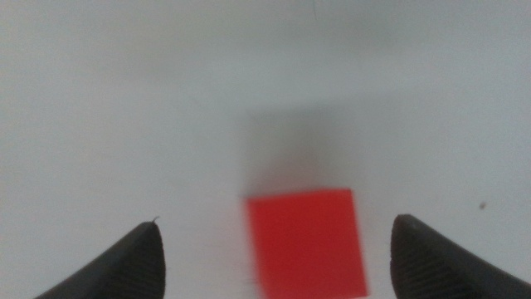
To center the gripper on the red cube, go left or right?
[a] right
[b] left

[a] right

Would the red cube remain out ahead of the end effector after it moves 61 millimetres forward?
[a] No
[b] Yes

[a] No

